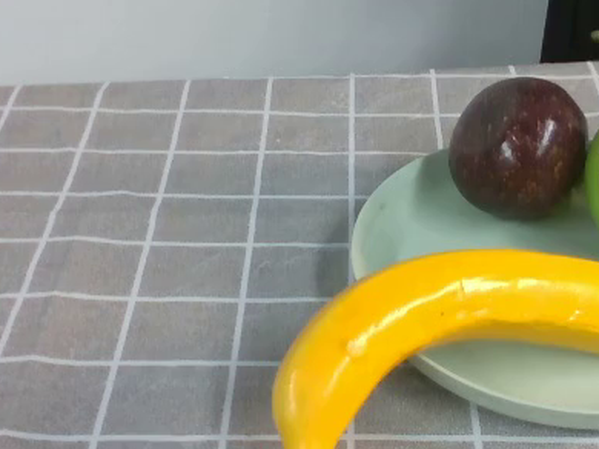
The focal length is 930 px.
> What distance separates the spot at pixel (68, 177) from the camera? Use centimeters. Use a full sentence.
From the look of it, the spot at pixel (68, 177) is 50.7 centimetres from the camera.
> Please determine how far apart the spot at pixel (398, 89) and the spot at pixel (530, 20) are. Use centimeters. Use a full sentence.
Measured point to point, the spot at pixel (398, 89) and the spot at pixel (530, 20) are 41.9 centimetres apart.
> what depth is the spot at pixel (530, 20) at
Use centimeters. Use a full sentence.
In camera coordinates, the spot at pixel (530, 20) has a depth of 93.5 centimetres.
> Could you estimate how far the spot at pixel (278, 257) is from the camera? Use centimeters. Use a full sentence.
In camera coordinates, the spot at pixel (278, 257) has a depth of 44.5 centimetres.
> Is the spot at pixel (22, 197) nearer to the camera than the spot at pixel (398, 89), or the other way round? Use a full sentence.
Between the spot at pixel (398, 89) and the spot at pixel (22, 197), the one closer to the camera is the spot at pixel (22, 197).
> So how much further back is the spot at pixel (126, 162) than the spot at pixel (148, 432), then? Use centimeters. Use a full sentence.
Relative to the spot at pixel (148, 432), the spot at pixel (126, 162) is further back by 15.6 centimetres.
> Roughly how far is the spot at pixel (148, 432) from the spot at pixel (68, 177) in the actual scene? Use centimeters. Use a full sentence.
The straight-line distance between the spot at pixel (148, 432) and the spot at pixel (68, 177) is 19.1 centimetres.
